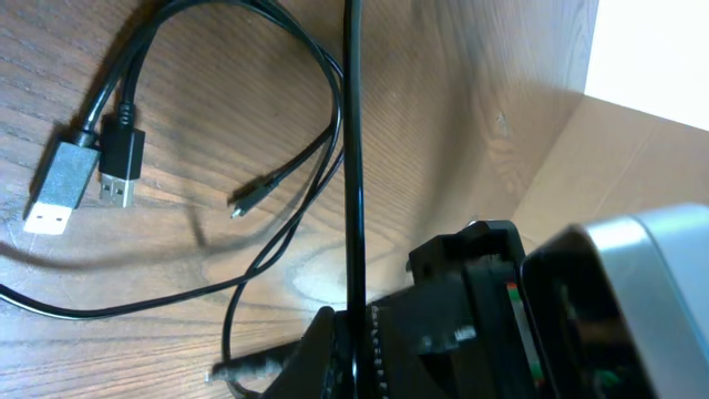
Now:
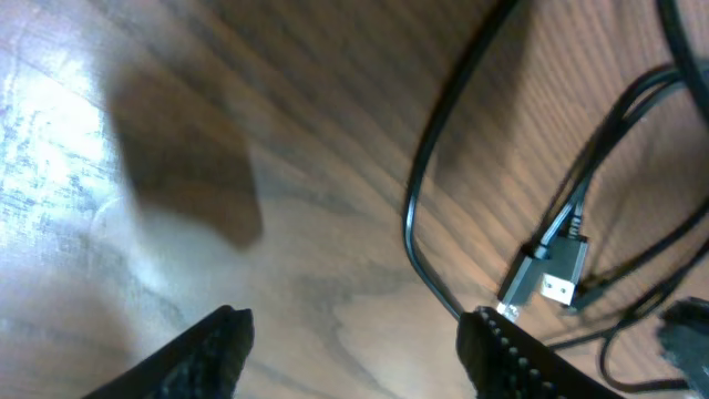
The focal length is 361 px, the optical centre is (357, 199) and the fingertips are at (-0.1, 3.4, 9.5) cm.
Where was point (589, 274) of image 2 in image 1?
[259, 175]
